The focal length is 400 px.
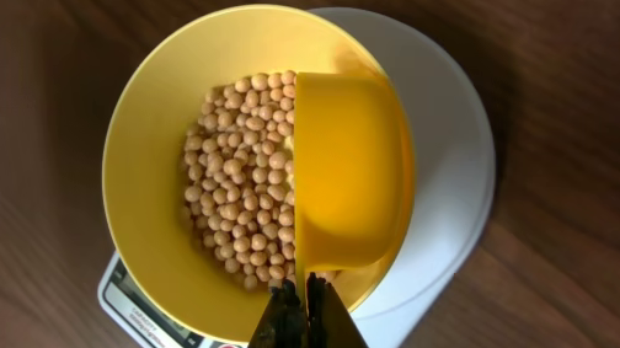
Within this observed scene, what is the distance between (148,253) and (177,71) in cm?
7.3

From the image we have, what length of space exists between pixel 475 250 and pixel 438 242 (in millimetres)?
43

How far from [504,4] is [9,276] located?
1.163 ft

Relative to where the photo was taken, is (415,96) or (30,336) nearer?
(415,96)

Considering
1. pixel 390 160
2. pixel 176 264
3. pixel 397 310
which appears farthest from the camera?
pixel 397 310

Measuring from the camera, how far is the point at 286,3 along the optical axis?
229 mm

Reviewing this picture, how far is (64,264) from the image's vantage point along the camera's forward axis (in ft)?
0.85

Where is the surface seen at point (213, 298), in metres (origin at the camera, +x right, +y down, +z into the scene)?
(-0.037, 0.047, 0.150)

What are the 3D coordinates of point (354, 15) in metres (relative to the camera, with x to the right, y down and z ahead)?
(0.020, -0.073, 0.184)

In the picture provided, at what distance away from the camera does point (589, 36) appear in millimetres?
190

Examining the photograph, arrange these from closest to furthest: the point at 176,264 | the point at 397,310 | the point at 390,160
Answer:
the point at 390,160, the point at 176,264, the point at 397,310

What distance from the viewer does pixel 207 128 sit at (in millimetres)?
175

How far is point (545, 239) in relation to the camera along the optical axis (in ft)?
0.62

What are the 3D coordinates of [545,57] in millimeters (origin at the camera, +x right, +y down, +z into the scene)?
(112, -56, 194)

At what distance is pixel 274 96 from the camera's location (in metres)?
0.17

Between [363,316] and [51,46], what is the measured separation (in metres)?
0.27

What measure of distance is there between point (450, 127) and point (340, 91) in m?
0.07

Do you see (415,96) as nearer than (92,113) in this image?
Yes

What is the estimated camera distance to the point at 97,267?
0.25 meters

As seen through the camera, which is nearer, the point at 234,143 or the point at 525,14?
the point at 234,143

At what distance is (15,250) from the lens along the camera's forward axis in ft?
0.89

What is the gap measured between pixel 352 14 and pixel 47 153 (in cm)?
22.6

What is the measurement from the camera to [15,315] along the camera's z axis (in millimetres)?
269
